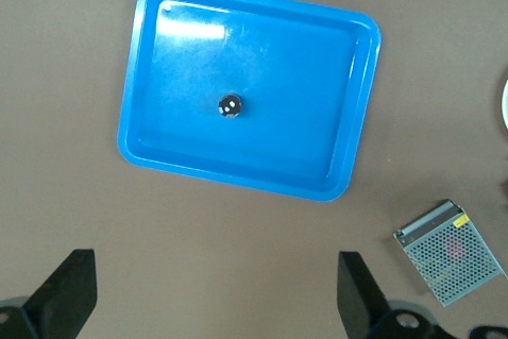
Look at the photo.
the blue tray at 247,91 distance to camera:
59.8 centimetres
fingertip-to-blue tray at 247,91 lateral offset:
right: 1.6 centimetres
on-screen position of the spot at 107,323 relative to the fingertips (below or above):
below
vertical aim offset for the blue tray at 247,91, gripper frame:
up: 6.2 centimetres
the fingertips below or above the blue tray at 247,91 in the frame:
below
